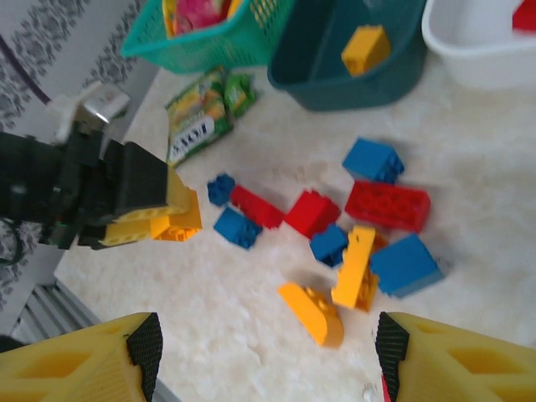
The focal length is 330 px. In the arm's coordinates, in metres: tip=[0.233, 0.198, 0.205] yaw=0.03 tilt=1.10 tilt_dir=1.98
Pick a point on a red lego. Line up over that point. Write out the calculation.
Red lego: pixel (394, 207)
Where the gripper would land: (431, 367)
Offset right in the image ≈ 0.004 m
Offset up in the image ≈ 0.118 m
Image right, in the arm's axes = (cos(yaw), sin(yaw)) = (cos(0.03), sin(0.03)) = (1.000, 0.030)
Image up, in the arm's axes = (-sin(yaw), cos(yaw)) = (-0.030, 1.000)
Move = offset right × image right + offset up × image up = 0.004 × (1.000, 0.030) + 0.118 × (-0.030, 1.000) = (0.000, 0.118) m
New position = tip + move = (0.233, 0.198) + (0.000, 0.118) = (0.233, 0.316) m
Length of the move = √(0.000² + 0.118²) = 0.118 m
Lined up before the move (within 0.02 m)? 0.118 ≥ 0.02, so no
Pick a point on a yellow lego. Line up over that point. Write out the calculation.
Yellow lego: pixel (316, 316)
Where the gripper would land: (431, 367)
Offset right in the image ≈ -0.070 m
Offset up in the image ≈ 0.039 m
Image right, in the arm's axes = (cos(yaw), sin(yaw)) = (cos(0.03), sin(0.03)) = (1.000, 0.030)
Image up, in the arm's axes = (-sin(yaw), cos(yaw)) = (-0.030, 1.000)
Move = offset right × image right + offset up × image up = -0.070 × (1.000, 0.030) + 0.039 × (-0.030, 1.000) = (-0.071, 0.037) m
New position = tip + move = (0.233, 0.198) + (-0.071, 0.037) = (0.162, 0.235) m
Length of the move = √((-0.071)² + 0.037²) = 0.080 m
Lined up before the move (within 0.02 m)? 0.080 ≥ 0.02, so no
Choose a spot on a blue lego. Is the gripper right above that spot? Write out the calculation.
Blue lego: pixel (373, 161)
Where the gripper would land: (431, 367)
Offset right in the image ≈ -0.002 m
Offset up in the image ≈ 0.161 m
Image right, in the arm's axes = (cos(yaw), sin(yaw)) = (cos(0.03), sin(0.03)) = (1.000, 0.030)
Image up, in the arm's axes = (-sin(yaw), cos(yaw)) = (-0.030, 1.000)
Move = offset right × image right + offset up × image up = -0.002 × (1.000, 0.030) + 0.161 × (-0.030, 1.000) = (-0.007, 0.161) m
New position = tip + move = (0.233, 0.198) + (-0.007, 0.161) = (0.226, 0.359) m
Length of the move = √((-0.007)² + 0.161²) = 0.161 m
Lined up (within 0.02 m)? 0.161 ≥ 0.02, so no
